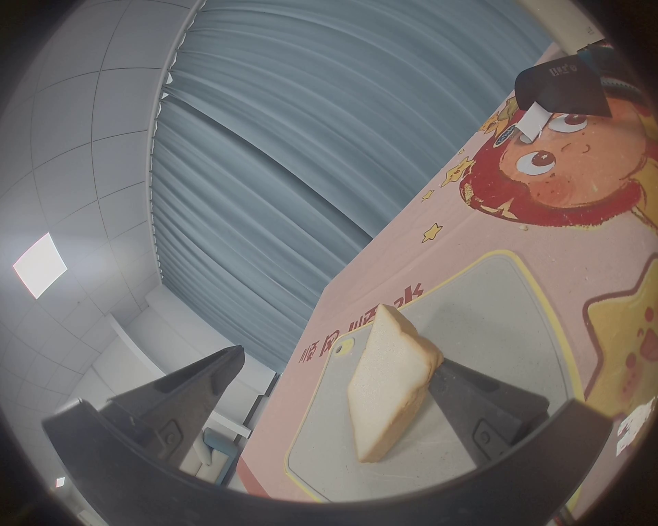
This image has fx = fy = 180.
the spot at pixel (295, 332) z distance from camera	1.841m
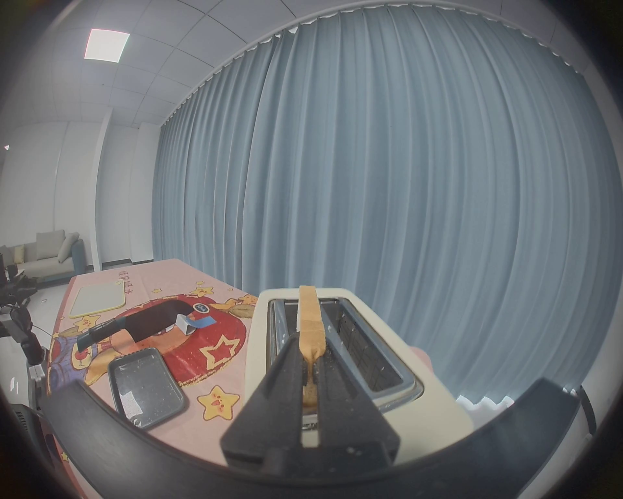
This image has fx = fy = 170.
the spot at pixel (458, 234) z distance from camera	0.615m
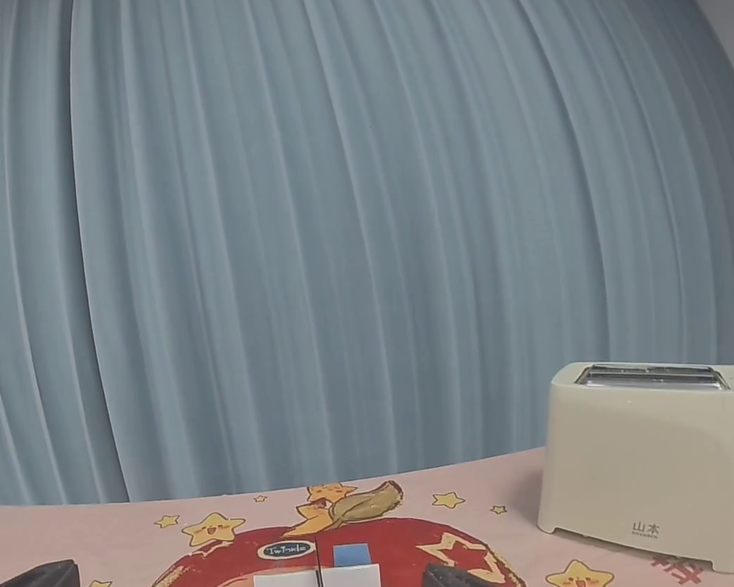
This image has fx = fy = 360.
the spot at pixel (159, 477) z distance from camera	0.868m
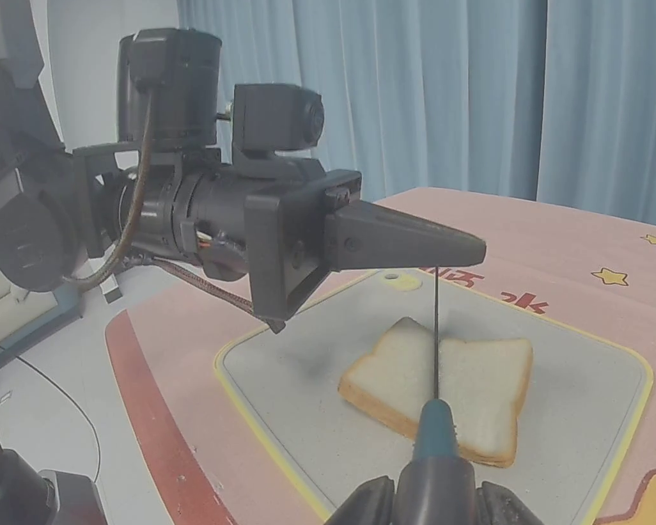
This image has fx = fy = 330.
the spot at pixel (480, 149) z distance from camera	1.011m
